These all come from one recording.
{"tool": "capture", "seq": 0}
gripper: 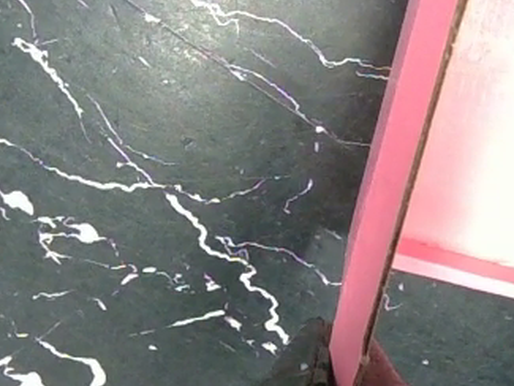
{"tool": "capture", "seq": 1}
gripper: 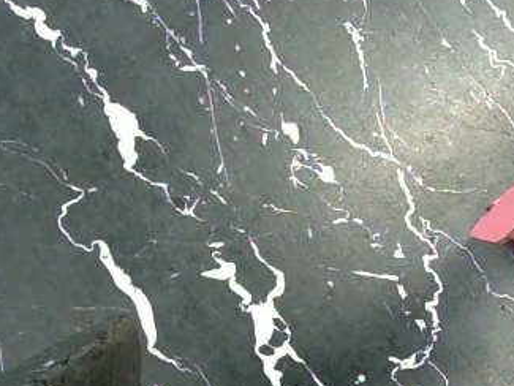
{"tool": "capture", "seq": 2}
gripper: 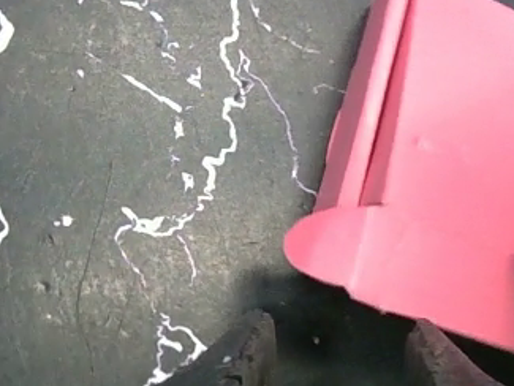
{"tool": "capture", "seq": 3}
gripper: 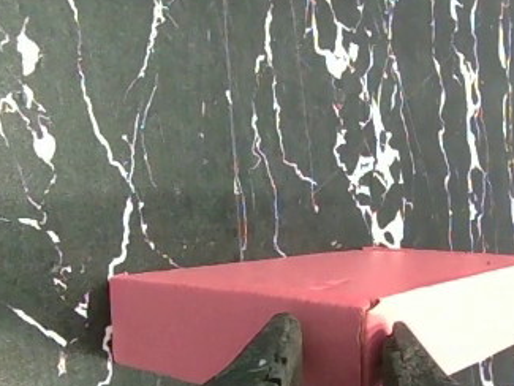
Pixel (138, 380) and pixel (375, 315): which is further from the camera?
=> pixel (138, 380)
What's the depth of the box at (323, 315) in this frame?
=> 0.141m
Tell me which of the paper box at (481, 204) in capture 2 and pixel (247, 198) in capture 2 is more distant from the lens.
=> pixel (247, 198) in capture 2
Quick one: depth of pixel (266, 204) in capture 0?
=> 0.220m
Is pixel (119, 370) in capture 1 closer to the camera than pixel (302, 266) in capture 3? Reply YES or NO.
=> YES
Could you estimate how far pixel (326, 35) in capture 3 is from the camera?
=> 0.270m
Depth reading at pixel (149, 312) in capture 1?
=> 0.282m
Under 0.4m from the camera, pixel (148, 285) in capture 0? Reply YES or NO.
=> YES
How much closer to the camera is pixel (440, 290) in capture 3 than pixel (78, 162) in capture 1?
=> 0.133m
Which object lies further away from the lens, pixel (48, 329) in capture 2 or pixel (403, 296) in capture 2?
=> pixel (48, 329) in capture 2
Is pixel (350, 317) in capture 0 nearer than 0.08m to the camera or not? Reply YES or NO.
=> NO
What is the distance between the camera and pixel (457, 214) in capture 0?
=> 0.211m
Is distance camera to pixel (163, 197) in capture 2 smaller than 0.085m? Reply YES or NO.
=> NO
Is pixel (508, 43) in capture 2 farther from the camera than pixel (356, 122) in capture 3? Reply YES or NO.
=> NO
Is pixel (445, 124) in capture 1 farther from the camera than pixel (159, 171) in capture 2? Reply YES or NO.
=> YES
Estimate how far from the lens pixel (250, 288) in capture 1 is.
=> 0.274m
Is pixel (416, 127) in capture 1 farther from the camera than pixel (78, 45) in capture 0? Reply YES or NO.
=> YES
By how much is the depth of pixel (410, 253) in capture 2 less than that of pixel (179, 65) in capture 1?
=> 0.140m
